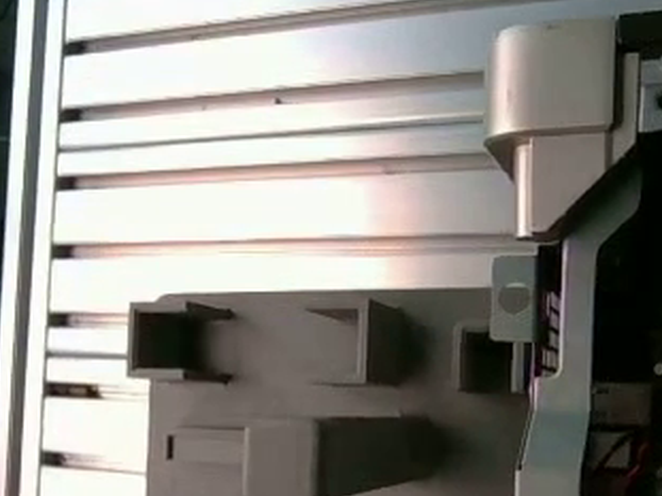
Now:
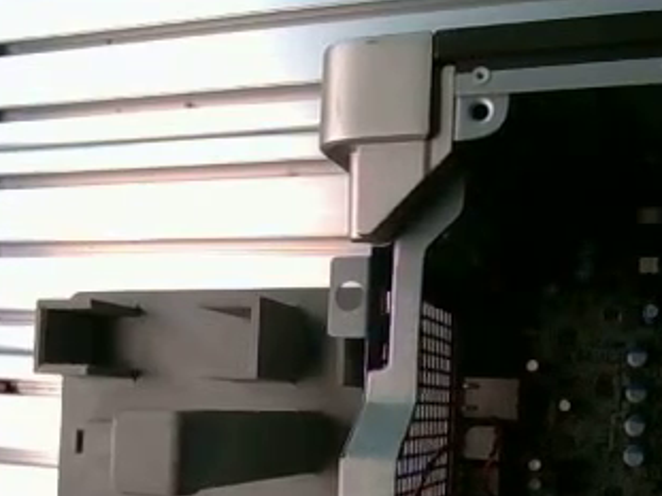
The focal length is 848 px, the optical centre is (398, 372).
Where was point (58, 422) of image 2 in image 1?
[145, 428]
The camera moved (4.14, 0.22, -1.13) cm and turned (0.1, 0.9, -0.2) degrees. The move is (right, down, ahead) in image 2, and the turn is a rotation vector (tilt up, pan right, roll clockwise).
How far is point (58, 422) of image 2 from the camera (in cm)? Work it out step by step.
Match in image 1: (145, 428)
Lens distortion: small
Corrected for the turn = (145, 428) rotated by (-0.1, -0.9, 0.2) degrees = (130, 429)
Disparity in x = 130 - 58 = 72 px
Pixels from centre = 130 - 398 = -268 px
Depth = (focal length × move right - pixels from centre × move ahead) / disparity = (848 × 4.14 - (-268) × (-1.13)) / 72 = (3510.72 - 302.84) / 72 = 3207.88 / 72 = 44.6 cm
